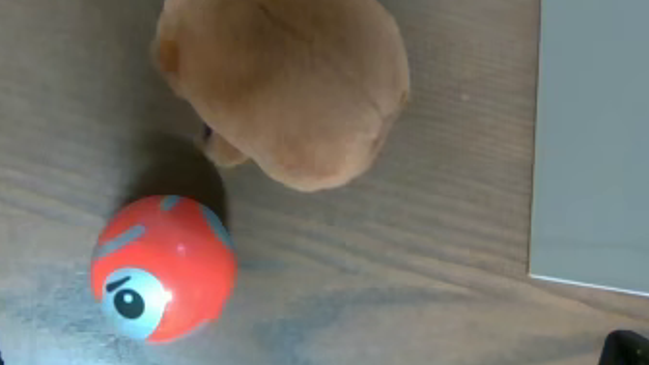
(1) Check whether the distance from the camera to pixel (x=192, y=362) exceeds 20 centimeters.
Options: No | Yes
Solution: Yes
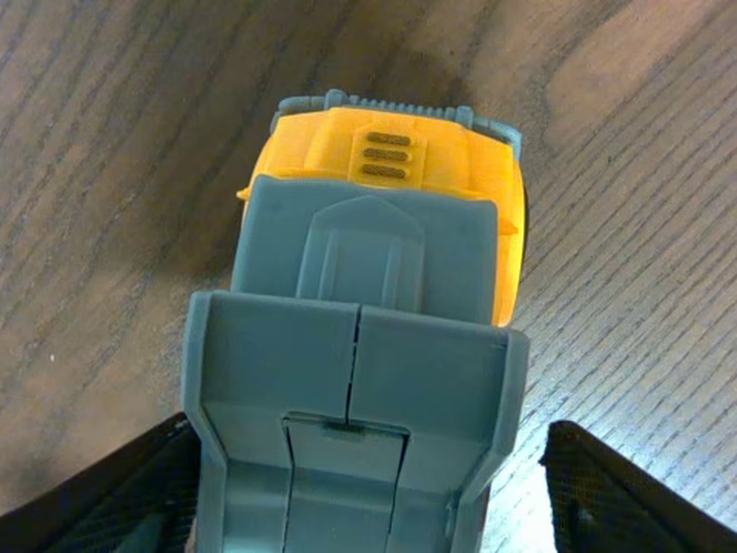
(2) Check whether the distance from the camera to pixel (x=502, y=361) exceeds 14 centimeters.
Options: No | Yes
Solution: No
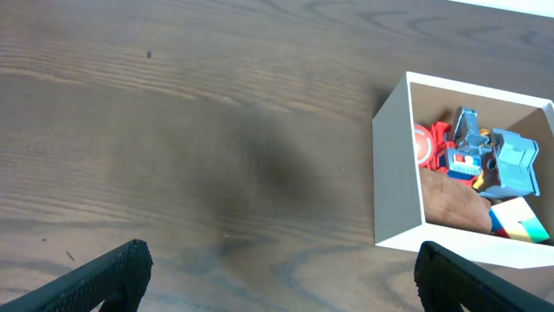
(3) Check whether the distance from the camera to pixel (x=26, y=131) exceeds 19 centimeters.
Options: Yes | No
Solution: Yes
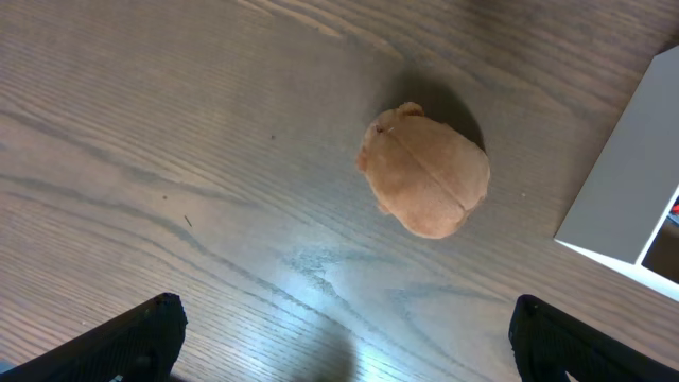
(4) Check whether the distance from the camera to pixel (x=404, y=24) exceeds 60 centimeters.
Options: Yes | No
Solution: No
